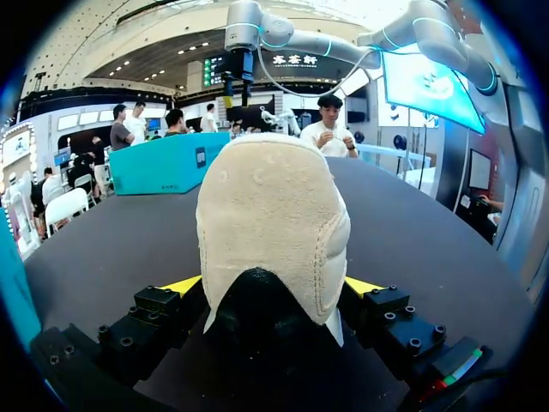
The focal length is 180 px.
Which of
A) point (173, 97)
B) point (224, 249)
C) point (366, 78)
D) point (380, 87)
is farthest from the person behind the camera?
point (173, 97)

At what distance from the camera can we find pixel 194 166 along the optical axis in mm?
428

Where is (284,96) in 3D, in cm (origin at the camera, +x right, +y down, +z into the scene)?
(45.3, -441.7, 605.6)

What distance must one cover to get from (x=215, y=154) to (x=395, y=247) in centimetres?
55.0

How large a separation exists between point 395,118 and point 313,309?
480.1cm

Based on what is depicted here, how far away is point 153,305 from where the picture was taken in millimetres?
57

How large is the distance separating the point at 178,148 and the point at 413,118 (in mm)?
3992

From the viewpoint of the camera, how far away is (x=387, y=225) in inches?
9.42

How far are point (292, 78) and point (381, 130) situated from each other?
400.5 cm

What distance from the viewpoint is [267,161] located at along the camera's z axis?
0.191 ft

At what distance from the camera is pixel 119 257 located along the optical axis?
0.167 metres

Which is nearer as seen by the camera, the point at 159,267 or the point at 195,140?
the point at 159,267

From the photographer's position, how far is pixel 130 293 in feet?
0.399

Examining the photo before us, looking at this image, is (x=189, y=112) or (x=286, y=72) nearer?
(x=286, y=72)

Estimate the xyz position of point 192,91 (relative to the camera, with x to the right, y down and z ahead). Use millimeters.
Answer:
(-3322, -4930, 5808)

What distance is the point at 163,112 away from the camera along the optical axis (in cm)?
603.9

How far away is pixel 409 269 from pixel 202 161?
0.513m

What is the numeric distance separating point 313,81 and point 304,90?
0.540 m

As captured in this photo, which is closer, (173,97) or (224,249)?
(224,249)

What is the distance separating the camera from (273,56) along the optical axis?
4289mm

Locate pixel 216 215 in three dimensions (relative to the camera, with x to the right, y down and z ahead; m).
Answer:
(-0.019, 0.002, 0.061)

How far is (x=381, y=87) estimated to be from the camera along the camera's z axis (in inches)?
130.50

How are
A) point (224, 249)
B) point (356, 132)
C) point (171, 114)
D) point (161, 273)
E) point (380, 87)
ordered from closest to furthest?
point (224, 249) < point (161, 273) < point (171, 114) < point (380, 87) < point (356, 132)
